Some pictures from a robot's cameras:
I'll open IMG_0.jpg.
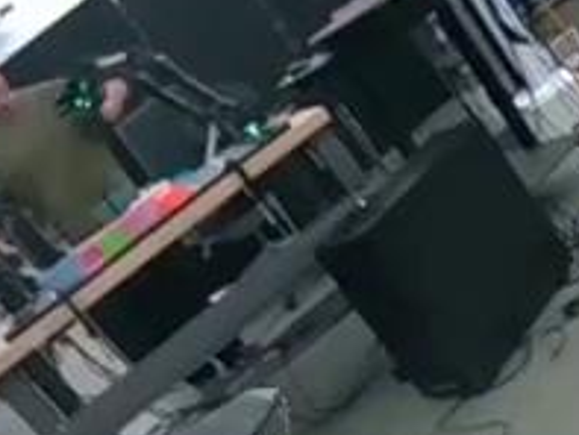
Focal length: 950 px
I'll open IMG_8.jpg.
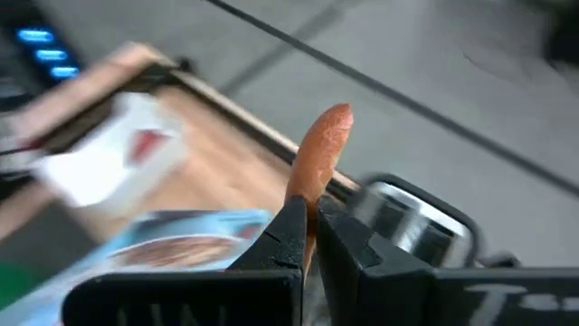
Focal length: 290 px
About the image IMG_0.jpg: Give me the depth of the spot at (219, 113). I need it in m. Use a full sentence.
The spot at (219, 113) is at a depth of 3.08 m.

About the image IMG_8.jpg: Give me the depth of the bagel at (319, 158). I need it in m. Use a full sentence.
From where the picture was taken, the bagel at (319, 158) is about 0.12 m away.

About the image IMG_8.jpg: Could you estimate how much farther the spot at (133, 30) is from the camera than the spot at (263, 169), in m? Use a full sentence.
Along the optical axis, the spot at (133, 30) is offset behind the spot at (263, 169) by 1.87 m.

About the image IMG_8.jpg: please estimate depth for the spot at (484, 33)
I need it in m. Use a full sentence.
In camera coordinates, the spot at (484, 33) has a depth of 1.92 m.

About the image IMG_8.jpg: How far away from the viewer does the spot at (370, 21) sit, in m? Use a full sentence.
Along the camera's viewing axis, the spot at (370, 21) is 2.13 m out.

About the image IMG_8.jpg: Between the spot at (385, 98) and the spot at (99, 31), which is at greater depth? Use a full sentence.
From the camera's viewpoint, the farther of the spot at (385, 98) and the spot at (99, 31) is the spot at (99, 31).

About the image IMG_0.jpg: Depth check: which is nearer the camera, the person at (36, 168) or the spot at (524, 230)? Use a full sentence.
In the comparison between the person at (36, 168) and the spot at (524, 230), the closer to the camera is the spot at (524, 230).

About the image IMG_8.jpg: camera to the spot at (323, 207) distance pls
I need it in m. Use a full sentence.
The range from the camera to the spot at (323, 207) is 0.09 m.

